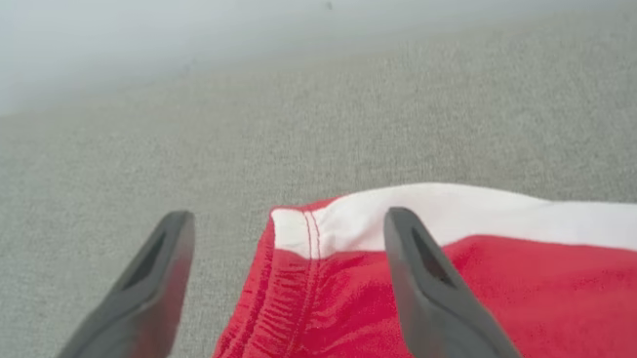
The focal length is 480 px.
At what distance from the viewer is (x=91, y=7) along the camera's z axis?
0.417 meters

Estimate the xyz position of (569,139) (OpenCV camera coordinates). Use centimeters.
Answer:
(13.9, -2.2, 26.7)

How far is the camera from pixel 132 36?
0.446 meters

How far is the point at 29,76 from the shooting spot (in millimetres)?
466

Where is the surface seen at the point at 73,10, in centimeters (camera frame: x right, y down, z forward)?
(-22.2, -15.3, 41.7)

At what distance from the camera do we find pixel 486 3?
0.468 meters

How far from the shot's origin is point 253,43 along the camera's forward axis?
471 millimetres

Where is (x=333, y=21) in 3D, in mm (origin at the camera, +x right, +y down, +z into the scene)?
(14, -154, 463)

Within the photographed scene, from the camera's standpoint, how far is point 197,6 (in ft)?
1.417

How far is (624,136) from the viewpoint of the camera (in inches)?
10.32

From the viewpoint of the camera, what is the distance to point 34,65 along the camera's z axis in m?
0.457

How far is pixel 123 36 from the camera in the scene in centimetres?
44.5
